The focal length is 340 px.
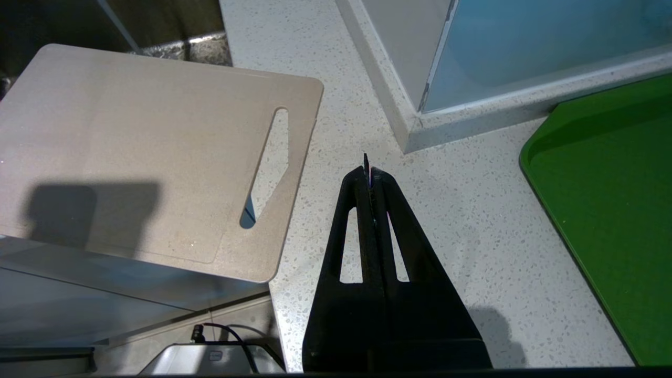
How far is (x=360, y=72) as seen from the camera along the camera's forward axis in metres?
0.454

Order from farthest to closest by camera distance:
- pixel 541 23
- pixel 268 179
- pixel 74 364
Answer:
pixel 74 364
pixel 268 179
pixel 541 23

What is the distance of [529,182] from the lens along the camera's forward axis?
1.247 ft

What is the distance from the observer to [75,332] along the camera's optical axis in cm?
97.6

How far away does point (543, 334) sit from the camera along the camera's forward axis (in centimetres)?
30.5

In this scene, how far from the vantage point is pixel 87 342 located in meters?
1.153

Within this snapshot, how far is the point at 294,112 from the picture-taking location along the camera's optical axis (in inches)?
16.85

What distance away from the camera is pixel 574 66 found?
366 mm

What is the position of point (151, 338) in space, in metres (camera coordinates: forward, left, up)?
(1.249, 0.689, -0.554)

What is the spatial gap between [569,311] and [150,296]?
3.060 ft

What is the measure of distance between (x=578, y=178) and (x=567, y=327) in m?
0.170

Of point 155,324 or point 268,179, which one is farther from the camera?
point 155,324

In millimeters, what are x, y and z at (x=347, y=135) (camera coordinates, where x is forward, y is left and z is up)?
(414, -13, 67)

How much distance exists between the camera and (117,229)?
363mm

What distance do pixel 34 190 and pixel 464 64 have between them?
19.11 inches

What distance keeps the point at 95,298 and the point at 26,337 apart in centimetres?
33.1

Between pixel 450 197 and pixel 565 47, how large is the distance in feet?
0.608

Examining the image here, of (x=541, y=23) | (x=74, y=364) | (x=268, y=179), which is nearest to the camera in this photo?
(x=541, y=23)

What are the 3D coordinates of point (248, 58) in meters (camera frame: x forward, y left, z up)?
(0.473, 0.124, 0.185)

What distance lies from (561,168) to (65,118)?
0.610 meters

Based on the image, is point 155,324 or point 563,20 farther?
point 155,324

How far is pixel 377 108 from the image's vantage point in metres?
0.429

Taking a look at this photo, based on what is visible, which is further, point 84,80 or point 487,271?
point 84,80
